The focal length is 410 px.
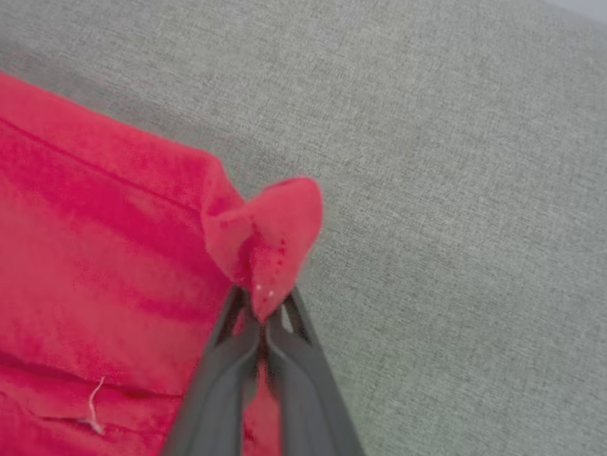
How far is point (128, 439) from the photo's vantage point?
139 millimetres

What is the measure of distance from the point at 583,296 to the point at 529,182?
5.5cm

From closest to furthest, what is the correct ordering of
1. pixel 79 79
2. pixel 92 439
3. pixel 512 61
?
pixel 92 439
pixel 79 79
pixel 512 61

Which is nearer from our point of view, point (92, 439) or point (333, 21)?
point (92, 439)

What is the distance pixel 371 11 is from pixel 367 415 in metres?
0.199

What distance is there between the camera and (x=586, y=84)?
0.761 feet

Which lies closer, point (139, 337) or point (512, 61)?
point (139, 337)

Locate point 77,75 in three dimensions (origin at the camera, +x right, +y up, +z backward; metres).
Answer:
(-0.109, 0.074, -0.182)

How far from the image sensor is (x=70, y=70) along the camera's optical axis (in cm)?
18.2

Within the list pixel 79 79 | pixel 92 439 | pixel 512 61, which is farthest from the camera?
pixel 512 61

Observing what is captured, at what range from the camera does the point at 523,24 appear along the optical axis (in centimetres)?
23.8

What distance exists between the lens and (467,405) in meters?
0.173

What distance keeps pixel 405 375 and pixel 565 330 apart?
74 millimetres

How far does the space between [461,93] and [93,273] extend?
19.4 cm

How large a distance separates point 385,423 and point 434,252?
0.239 ft

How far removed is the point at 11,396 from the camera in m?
0.139

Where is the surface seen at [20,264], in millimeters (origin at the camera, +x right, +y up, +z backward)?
(-113, -15, -151)

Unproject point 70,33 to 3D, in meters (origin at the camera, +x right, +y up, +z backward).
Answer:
(-0.117, 0.099, -0.188)

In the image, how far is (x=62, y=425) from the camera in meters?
0.139

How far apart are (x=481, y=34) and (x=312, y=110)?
11.0 cm

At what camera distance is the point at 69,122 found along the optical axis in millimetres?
159

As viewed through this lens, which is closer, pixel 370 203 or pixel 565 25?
pixel 370 203

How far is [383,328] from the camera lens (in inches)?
6.89
